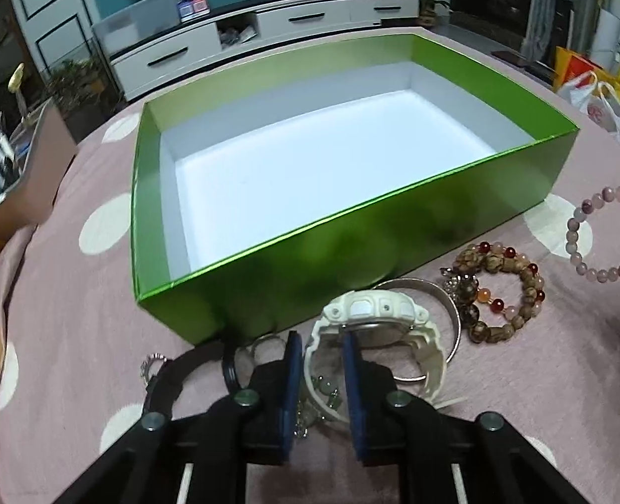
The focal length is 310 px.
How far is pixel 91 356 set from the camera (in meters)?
0.164

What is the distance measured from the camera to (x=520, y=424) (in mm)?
112

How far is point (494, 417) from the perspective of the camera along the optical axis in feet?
0.203

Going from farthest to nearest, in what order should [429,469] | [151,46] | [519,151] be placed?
[151,46], [519,151], [429,469]

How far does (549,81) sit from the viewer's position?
1.238m

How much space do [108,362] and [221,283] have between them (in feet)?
0.413

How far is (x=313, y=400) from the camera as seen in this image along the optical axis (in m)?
0.124

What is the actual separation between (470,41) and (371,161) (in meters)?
2.421

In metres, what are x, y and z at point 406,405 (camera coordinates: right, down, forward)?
(0.026, 0.041, 0.072)

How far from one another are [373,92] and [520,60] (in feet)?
7.250

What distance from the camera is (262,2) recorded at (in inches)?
50.89

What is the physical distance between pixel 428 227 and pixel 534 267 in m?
0.088

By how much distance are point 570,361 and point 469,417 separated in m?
0.078

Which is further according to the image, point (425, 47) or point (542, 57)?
point (542, 57)

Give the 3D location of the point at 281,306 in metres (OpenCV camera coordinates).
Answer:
(-0.014, 0.025, 0.143)

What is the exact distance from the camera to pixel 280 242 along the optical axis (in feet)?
0.355

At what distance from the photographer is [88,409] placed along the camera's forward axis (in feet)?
0.463

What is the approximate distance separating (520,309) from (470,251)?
49 mm

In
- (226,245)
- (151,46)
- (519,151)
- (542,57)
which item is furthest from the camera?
(542,57)

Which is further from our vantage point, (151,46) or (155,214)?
(151,46)

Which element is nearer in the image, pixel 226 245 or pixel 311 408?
pixel 311 408

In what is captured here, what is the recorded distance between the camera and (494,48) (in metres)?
1.599

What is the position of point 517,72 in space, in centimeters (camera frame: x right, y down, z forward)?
(34.4, -30.7, 35.9)
